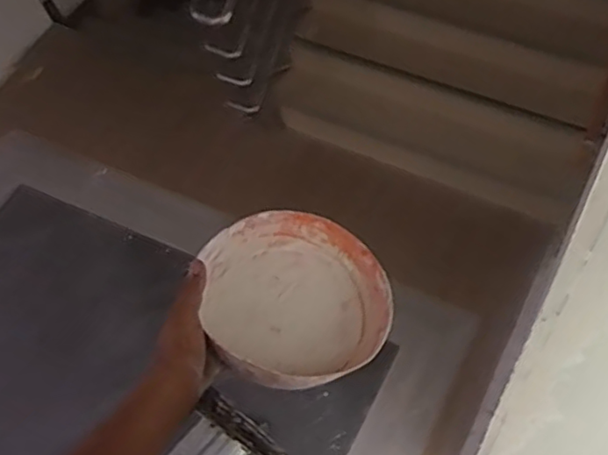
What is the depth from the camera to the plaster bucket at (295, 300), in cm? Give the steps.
Opposite edges: (199, 307), (394, 307)
Physical size across the line of sight ≈ 21.8 cm
Size in the image = 394 - 199 = 195 px
Focal length ≈ 620 px
Distance = focal length × physical size / size in the image = 620 × 21.8 / 195 = 69.3 cm
